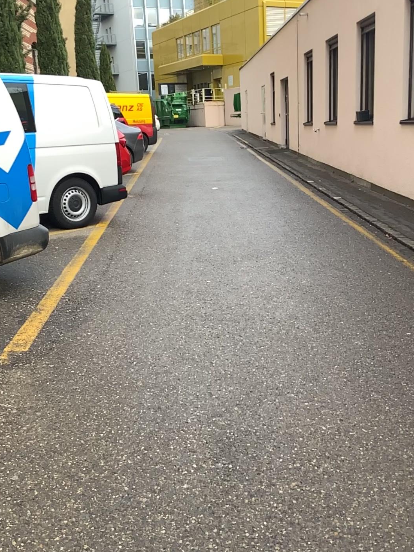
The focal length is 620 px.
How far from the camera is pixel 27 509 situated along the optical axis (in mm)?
2485

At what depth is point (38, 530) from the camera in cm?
237

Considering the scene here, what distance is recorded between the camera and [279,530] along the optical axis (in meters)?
2.31

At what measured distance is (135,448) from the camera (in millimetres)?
2891

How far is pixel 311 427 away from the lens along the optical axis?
3.02 metres

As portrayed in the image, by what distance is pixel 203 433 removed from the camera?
300 cm

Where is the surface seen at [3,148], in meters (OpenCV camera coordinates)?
(-1.60, -1.00, 4.95)

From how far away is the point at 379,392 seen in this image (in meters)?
3.35

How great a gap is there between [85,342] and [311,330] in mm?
1521

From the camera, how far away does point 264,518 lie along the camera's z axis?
93.8 inches

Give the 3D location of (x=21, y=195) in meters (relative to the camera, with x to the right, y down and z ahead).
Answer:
(-1.48, -0.64, 5.02)

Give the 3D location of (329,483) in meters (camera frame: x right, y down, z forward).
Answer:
(0.51, 0.86, 2.58)

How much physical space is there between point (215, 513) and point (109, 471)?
537 millimetres

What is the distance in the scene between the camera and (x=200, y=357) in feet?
12.6
